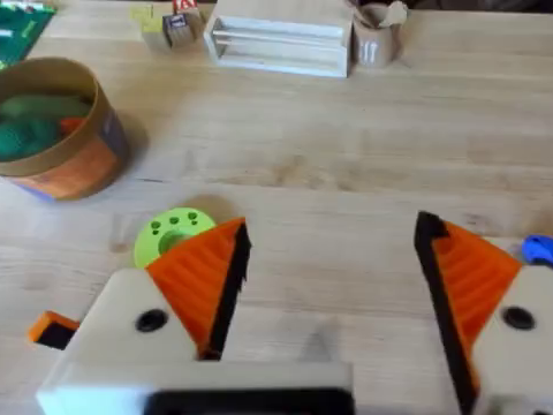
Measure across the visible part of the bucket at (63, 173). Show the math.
Actual span: about 15.1 cm
Opposite edges: (3, 70), (76, 199)
Apparent span = sqrt((76 - 3)^2 + (199 - 70)^2) = 148 px
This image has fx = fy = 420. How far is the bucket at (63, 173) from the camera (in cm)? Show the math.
Depth = focal length * actual span / apparent span = 420 * 15.1 / 148 = 42.9 cm
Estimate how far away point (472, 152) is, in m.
0.48
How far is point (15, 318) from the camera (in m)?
0.41
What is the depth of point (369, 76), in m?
0.54
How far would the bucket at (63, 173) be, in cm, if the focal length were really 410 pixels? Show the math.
Depth = focal length * actual span / apparent span = 410 * 15.1 / 148 = 41.8 cm
